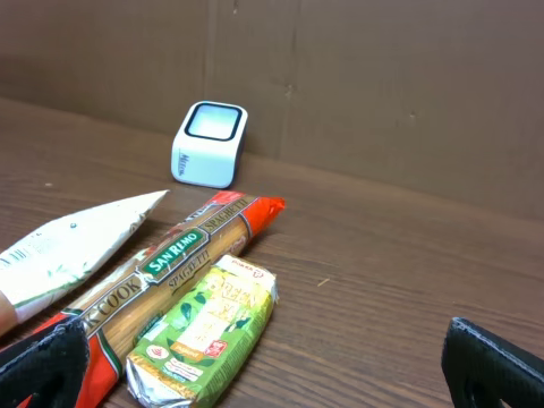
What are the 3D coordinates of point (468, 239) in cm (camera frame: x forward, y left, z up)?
(48.2, -25.5, -4.6)

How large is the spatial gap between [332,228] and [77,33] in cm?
58.4

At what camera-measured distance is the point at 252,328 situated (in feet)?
0.904

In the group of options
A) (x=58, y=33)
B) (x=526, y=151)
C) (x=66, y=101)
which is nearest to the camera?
(x=526, y=151)

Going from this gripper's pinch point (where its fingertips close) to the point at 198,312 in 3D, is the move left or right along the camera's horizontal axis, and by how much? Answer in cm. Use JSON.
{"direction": "left", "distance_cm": 5.3}

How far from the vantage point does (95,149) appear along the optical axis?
0.586 meters

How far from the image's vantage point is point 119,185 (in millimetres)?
496

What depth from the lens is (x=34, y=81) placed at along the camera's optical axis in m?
0.730

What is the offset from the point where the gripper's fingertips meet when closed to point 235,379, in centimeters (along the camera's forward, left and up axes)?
(17.4, 2.5, -9.4)

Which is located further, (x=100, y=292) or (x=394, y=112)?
(x=394, y=112)

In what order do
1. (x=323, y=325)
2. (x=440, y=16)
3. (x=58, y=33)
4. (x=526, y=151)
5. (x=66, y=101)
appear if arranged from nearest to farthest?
1. (x=323, y=325)
2. (x=440, y=16)
3. (x=526, y=151)
4. (x=58, y=33)
5. (x=66, y=101)

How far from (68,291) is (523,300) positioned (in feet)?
1.440

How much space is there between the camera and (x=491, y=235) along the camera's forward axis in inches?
19.62

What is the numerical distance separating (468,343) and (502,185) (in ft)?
1.828

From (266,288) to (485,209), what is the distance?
42.5cm

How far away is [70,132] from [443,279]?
0.623 metres

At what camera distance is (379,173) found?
59.9 cm

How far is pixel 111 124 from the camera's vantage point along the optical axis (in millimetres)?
691

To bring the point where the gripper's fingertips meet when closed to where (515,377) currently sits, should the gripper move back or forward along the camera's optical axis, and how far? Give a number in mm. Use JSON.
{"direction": "back", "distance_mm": 26}

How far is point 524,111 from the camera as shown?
0.505 metres

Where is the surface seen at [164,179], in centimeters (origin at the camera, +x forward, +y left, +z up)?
(52.5, 15.4, 3.5)

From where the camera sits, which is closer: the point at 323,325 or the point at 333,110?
the point at 323,325

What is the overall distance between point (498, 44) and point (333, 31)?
216mm

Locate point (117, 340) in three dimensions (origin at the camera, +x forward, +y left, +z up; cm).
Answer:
(24.3, 10.4, -9.2)

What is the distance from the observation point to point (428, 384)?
0.286 m

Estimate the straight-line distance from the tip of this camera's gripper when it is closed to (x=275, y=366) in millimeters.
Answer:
208
